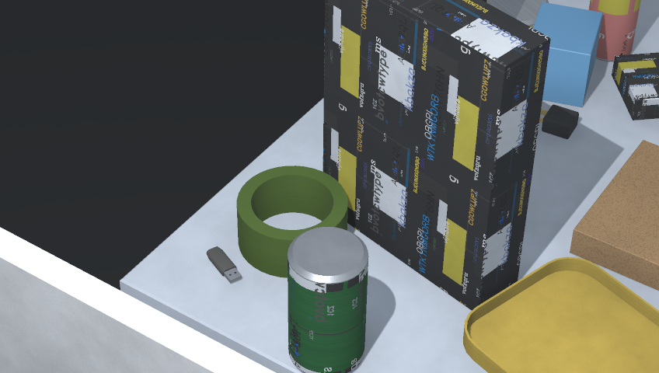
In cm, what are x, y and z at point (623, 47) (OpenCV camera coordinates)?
(31.8, -15.1, 158.3)

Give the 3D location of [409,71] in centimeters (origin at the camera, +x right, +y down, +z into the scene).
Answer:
(6.7, -9.5, 121.8)

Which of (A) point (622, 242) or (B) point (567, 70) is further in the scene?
(B) point (567, 70)

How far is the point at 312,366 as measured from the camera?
124.0 cm

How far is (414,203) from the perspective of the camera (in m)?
1.30

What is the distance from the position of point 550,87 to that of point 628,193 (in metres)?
0.19

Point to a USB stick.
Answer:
[224, 264]

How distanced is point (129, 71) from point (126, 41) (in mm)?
93

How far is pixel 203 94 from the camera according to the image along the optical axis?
261.8 cm

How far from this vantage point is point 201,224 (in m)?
1.40

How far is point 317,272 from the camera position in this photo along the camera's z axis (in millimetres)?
1175

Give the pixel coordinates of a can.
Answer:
[327, 300]

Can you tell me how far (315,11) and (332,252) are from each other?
167.1 cm

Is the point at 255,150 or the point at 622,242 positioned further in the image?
the point at 255,150

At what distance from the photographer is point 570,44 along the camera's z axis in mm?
1504

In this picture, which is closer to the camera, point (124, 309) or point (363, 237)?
point (124, 309)

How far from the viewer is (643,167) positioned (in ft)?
4.65

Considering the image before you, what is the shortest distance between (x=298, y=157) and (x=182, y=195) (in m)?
0.97

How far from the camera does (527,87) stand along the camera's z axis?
116.9 cm
